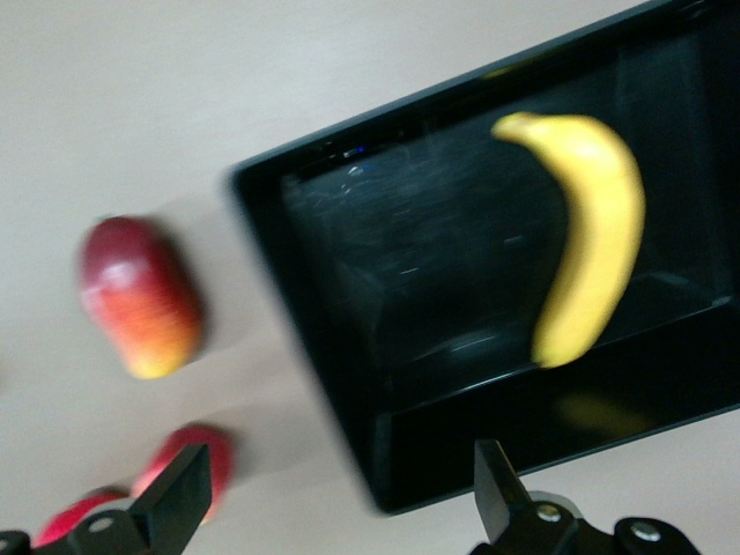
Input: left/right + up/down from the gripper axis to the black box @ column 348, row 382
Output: Left by 0.008 meters, down by 0.025 meters.
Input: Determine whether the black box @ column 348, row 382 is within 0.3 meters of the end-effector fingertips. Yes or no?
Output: Yes.
